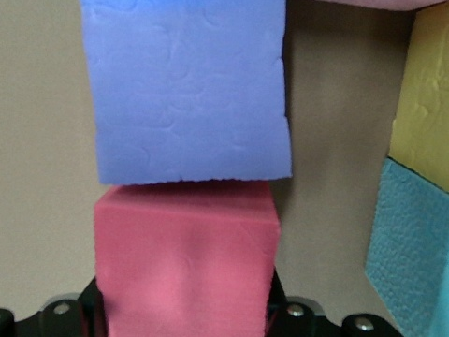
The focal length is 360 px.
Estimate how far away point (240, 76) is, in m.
0.10
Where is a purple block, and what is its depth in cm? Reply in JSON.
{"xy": [186, 76], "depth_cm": 10.4}
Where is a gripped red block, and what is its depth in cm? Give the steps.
Location: (181, 272)
Opposite edges: (95, 276), (272, 276)
Size in pixels = 272 - 95 = 177 px
Actual size ≈ 5.9 cm
Distance from the camera = focal length * actual size / size in pixels = 360 * 5.9 / 177 = 12.0 cm
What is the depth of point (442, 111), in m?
0.12
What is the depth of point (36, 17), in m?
0.16
